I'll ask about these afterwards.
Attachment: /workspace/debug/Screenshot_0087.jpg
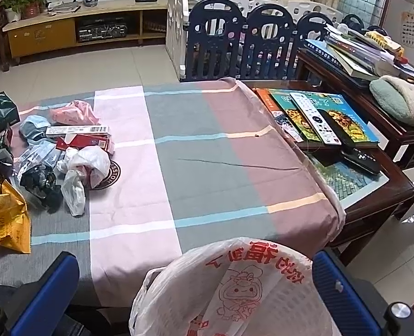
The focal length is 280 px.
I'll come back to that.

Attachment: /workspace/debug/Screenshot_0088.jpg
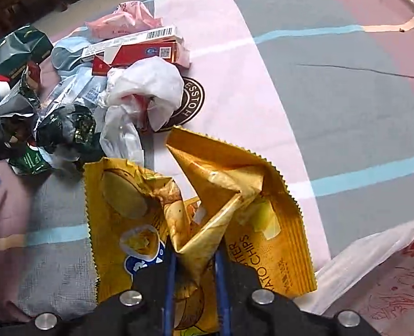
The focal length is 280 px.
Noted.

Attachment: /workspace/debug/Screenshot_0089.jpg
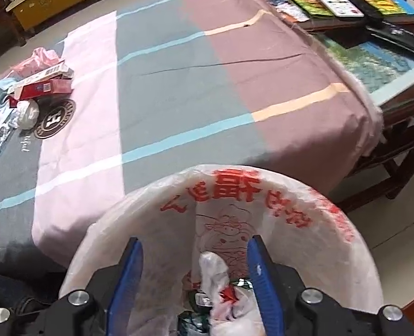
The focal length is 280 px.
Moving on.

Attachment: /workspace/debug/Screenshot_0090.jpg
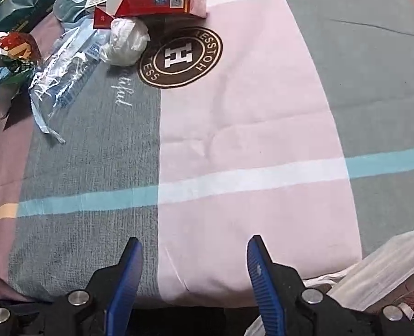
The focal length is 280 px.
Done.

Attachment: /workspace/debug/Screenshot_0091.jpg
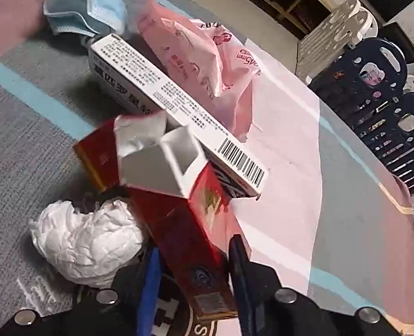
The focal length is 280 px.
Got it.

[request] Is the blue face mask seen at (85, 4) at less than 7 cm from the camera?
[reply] no
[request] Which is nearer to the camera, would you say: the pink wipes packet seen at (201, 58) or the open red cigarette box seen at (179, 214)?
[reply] the open red cigarette box
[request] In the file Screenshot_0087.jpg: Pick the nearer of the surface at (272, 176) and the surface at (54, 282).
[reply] the surface at (54, 282)
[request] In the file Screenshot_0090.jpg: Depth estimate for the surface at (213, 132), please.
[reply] 20.1 cm
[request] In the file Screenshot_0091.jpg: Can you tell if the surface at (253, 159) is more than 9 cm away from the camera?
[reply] yes
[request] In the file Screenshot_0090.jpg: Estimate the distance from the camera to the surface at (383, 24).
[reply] 20.3 cm
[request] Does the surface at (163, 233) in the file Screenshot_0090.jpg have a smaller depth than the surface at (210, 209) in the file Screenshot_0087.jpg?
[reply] yes
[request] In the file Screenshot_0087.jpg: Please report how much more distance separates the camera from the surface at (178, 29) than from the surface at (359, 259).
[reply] 83.1 cm
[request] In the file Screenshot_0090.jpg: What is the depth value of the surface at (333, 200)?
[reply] 16.2 cm
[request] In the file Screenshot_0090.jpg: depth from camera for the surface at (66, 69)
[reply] 25.6 cm
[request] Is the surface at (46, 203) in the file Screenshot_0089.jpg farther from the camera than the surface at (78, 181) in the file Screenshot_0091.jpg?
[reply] yes
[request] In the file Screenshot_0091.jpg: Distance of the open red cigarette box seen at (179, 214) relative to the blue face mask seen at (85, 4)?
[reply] 16.1 cm
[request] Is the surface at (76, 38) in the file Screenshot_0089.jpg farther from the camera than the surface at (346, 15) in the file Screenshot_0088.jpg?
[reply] yes
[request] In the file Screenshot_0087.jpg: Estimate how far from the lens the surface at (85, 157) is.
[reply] 41.4 cm
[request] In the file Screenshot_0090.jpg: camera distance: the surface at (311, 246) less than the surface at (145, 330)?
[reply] yes
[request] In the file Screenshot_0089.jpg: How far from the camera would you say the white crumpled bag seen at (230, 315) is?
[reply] 27.4 cm
